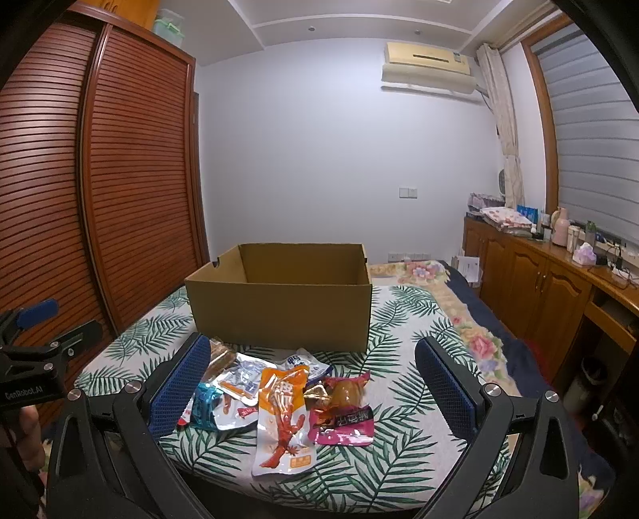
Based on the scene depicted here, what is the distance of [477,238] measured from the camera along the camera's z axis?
1.781 meters

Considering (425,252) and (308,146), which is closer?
(308,146)

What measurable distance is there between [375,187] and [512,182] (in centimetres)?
125.4

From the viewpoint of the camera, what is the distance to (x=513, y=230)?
1.293 m

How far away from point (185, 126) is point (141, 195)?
1.775ft

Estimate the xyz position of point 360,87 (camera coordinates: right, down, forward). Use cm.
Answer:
(43.0, -160.9, 177.0)

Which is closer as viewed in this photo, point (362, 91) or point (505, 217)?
point (505, 217)

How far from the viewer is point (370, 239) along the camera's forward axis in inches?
88.38

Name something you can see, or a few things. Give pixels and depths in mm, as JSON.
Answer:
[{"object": "cardboard box", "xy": [280, 311], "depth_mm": 372}]

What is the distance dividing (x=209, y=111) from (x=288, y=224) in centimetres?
148.1

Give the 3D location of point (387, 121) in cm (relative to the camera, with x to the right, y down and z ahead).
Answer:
(67.0, -128.4, 185.1)

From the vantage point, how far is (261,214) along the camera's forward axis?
7.513 feet

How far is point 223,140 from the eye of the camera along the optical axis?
208.1 centimetres

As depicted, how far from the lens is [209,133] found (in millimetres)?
2070

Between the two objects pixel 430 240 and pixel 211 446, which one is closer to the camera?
pixel 211 446

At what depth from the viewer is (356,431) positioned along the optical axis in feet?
0.771

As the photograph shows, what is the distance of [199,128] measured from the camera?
2.058 m

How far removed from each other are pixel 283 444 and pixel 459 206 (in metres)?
2.412
